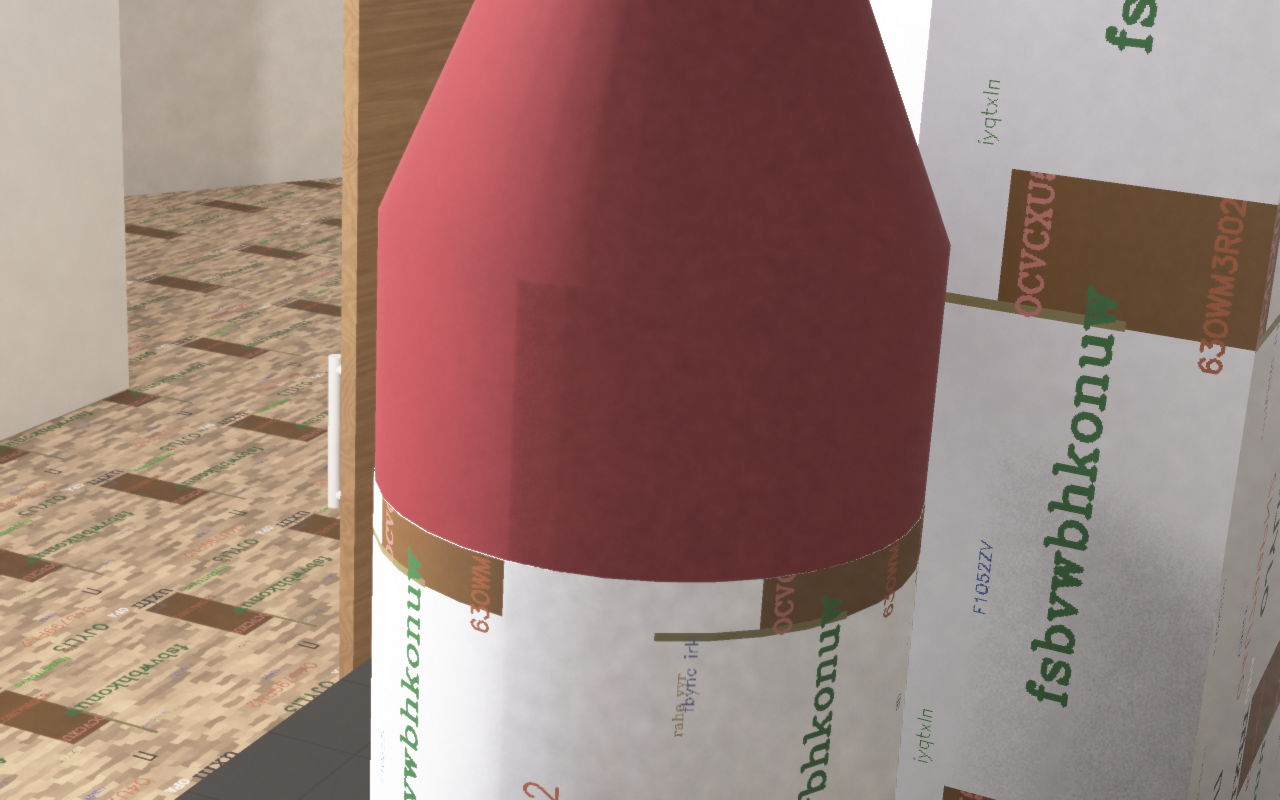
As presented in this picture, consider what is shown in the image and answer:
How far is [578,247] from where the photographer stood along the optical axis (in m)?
0.232

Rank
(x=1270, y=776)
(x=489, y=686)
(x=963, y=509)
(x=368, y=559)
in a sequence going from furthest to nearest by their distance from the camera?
(x=368, y=559)
(x=1270, y=776)
(x=963, y=509)
(x=489, y=686)

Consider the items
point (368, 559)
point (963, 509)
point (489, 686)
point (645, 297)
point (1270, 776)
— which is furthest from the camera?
point (368, 559)

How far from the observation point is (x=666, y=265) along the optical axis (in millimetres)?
231

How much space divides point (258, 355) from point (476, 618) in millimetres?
2721

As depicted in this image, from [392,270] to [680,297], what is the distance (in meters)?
0.042

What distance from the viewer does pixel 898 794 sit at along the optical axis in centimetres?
32.6

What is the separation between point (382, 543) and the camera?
10.44 inches

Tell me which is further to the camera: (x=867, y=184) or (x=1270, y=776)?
(x=1270, y=776)

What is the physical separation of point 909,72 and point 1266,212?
379mm

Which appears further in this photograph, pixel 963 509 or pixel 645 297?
pixel 963 509

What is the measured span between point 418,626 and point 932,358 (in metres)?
0.075

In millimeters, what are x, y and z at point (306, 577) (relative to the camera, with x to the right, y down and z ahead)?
(-359, 191, 2150)

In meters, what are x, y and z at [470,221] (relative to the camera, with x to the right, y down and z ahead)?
(-0.020, -0.021, 0.239)

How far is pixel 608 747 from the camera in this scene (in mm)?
248

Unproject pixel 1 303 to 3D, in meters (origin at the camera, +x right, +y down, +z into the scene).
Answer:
(-0.786, -0.119, 2.458)

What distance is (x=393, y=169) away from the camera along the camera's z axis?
1448mm

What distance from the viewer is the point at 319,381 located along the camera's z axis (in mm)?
2812

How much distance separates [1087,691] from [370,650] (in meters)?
1.279

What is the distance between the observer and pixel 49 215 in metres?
2.513

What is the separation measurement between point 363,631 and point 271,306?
171.2 centimetres

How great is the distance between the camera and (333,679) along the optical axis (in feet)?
6.294

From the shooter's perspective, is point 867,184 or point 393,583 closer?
point 867,184
